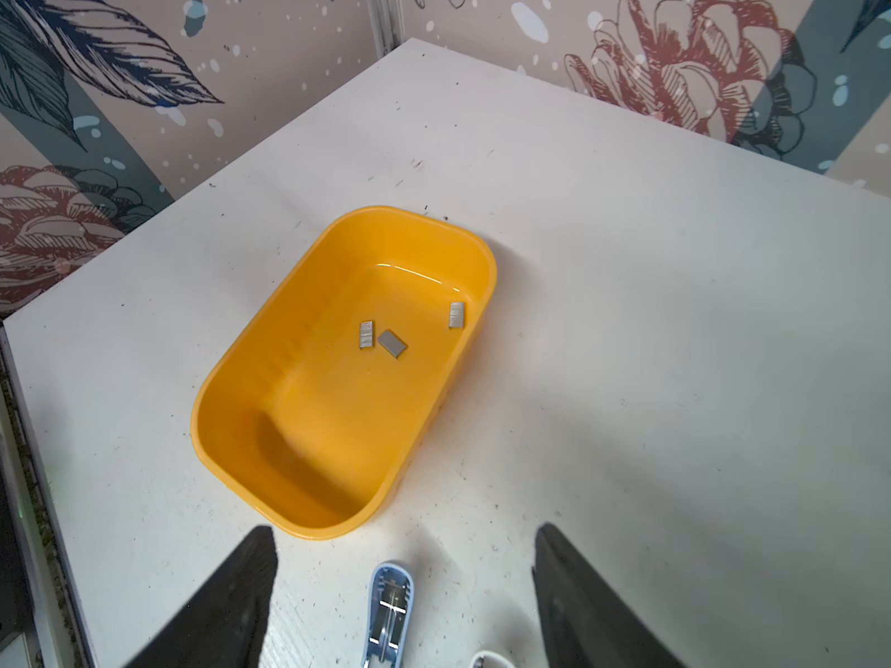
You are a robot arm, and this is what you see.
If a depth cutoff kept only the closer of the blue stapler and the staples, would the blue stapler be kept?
Yes
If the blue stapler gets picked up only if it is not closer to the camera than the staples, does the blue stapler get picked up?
No
